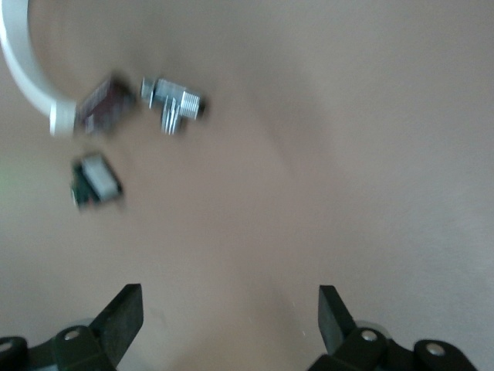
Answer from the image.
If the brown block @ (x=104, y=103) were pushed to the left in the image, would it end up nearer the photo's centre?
No

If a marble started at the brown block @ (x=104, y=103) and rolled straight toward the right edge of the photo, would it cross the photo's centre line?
Yes

